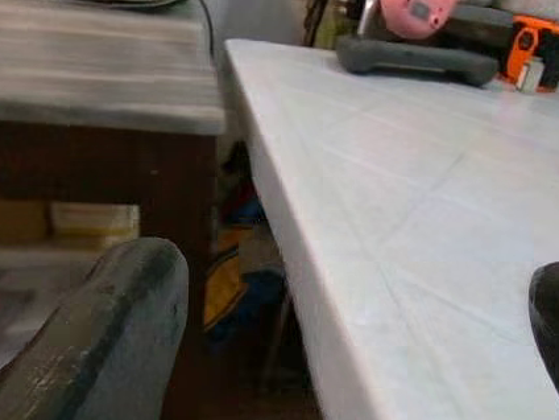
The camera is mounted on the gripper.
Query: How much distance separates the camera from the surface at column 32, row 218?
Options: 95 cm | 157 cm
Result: 95 cm
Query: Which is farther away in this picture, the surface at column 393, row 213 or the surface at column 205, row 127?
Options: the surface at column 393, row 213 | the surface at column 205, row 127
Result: the surface at column 205, row 127
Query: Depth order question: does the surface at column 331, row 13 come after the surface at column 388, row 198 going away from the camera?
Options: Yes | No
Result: Yes
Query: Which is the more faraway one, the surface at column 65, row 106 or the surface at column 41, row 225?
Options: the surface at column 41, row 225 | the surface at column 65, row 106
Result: the surface at column 41, row 225
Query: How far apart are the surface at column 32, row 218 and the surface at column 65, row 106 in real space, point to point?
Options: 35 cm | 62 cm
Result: 62 cm
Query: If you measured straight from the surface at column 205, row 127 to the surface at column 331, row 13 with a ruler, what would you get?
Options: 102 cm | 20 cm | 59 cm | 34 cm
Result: 59 cm
